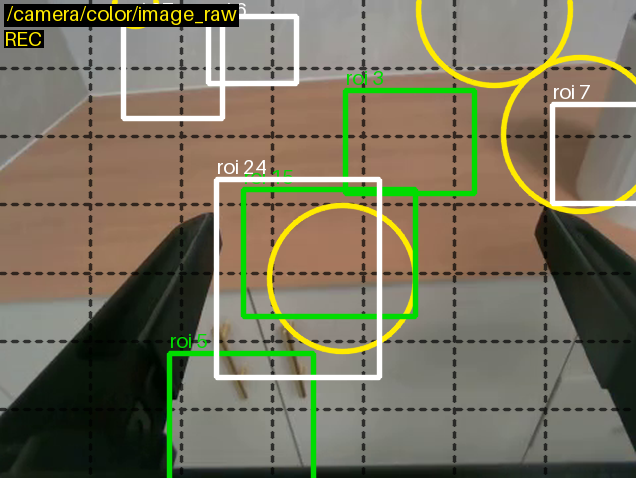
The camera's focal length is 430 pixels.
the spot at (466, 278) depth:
42.7 cm
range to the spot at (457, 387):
58.9 cm
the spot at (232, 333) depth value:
50.6 cm
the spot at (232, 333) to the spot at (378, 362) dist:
18.7 cm
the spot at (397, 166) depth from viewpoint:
58.4 cm
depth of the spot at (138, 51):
87.8 cm
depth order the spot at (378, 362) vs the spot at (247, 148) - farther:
The spot at (247, 148)
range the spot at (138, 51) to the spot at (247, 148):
39.7 cm
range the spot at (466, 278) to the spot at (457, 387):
23.7 cm
